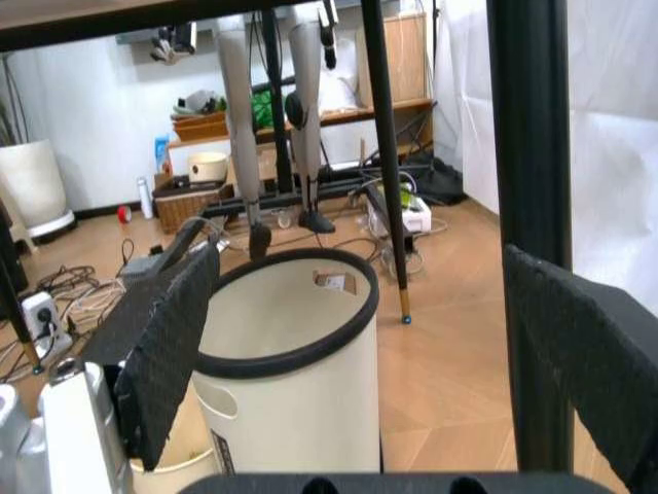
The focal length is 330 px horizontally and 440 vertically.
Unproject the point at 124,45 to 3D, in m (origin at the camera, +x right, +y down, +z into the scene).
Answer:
(-1.400, -1.049, 2.261)

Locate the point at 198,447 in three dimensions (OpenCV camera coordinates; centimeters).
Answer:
(-25.8, 30.0, 65.9)

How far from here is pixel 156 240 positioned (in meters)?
2.032

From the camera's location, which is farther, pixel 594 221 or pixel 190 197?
pixel 190 197

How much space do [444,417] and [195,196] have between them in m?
1.711

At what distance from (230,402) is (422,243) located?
4.295 ft

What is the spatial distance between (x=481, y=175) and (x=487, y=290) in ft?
1.940

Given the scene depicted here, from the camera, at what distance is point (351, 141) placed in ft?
7.295

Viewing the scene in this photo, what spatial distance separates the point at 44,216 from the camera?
218.8cm

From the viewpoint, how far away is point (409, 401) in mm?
816

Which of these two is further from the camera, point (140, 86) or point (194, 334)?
point (140, 86)

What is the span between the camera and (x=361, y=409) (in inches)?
13.14

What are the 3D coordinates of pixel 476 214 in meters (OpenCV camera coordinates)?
(0.754, -0.127, 1.665)

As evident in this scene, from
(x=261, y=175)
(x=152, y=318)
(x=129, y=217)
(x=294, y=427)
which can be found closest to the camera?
(x=152, y=318)

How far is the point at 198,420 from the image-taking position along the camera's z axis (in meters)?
0.653

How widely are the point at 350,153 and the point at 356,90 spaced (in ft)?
1.323

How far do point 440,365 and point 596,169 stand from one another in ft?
2.022

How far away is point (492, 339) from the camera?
0.951 metres

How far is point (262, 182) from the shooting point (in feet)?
6.519

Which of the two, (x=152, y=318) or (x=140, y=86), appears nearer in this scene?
(x=152, y=318)

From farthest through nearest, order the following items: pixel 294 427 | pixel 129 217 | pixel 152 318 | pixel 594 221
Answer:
pixel 129 217, pixel 594 221, pixel 294 427, pixel 152 318

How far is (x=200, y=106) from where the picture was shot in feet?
6.997

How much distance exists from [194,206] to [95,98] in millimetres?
1099
